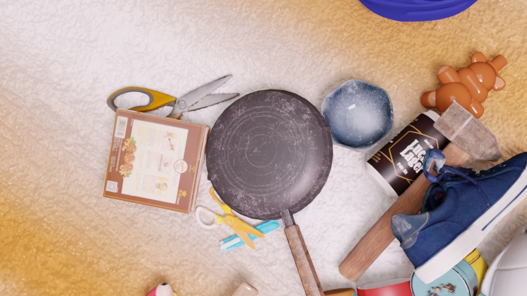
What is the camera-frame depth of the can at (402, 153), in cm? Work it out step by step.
Opposite edges: (371, 175), (440, 116)
Physical span across the line of sight: about 13.5 cm
Apparent span = sqrt((440 - 371)^2 + (175 - 116)^2) = 91 px
Focal length: about 560 px
Depth = focal length * physical span / apparent span = 560 * 13.5 / 91 = 83.1 cm
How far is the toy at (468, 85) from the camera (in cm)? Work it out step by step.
Opposite edges: (421, 104), (505, 58)
Physical span across the line of sight: about 14.4 cm
Apparent span = sqrt((505 - 421)^2 + (104 - 58)^2) = 96 px
Depth = focal length * physical span / apparent span = 560 * 14.4 / 96 = 84.0 cm
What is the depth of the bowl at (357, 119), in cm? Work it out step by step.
Opposite edges: (321, 113), (393, 113)
Physical span across the line of sight: about 11.0 cm
Apparent span = 393 - 321 = 72 px
Depth = focal length * physical span / apparent span = 560 * 11.0 / 72 = 85.6 cm
